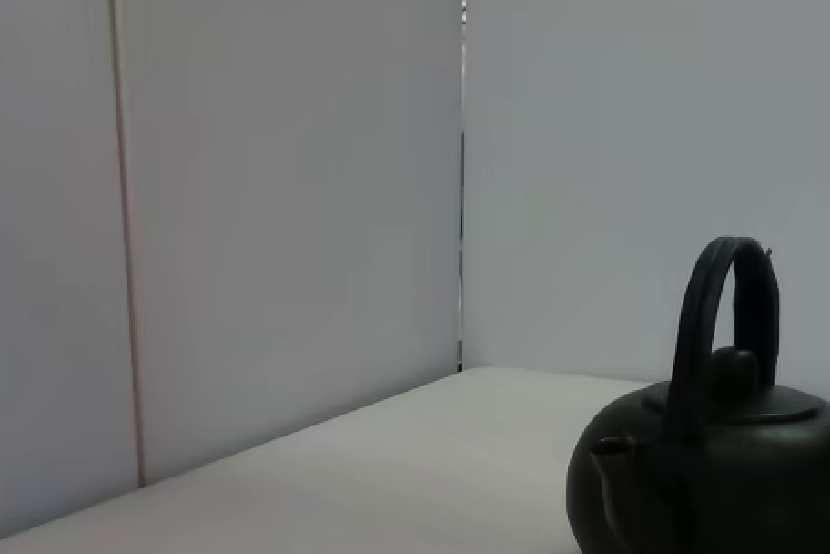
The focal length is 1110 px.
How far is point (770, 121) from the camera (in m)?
0.829
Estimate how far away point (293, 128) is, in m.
0.742
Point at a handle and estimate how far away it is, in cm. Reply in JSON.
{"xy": [758, 290], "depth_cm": 48.7}
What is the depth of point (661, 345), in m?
0.909
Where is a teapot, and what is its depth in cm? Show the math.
Position in the image: (728, 498)
Endpoints: (576, 537), (818, 399)
Apparent size = √((818 − 576)² + (537 − 399)²) = 279 px
Physical size ≈ 11.4 cm
Distance from the camera = focal length × physical size / apparent size = 1110 × 11.4 / 279 = 45.4 cm
